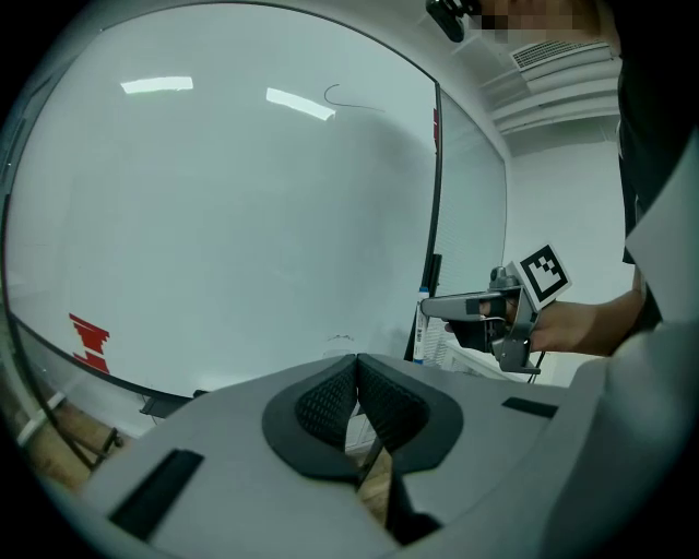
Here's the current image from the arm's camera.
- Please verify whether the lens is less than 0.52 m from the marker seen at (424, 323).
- yes
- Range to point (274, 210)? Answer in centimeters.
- About 19.9 cm from the camera.
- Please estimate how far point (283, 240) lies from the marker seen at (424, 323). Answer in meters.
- That's roughly 0.231 m.
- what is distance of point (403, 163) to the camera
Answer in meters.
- Somewhere near 0.276 m.
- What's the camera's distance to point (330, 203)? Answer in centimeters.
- It's 23.0 cm away.
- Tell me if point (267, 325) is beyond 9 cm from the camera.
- yes
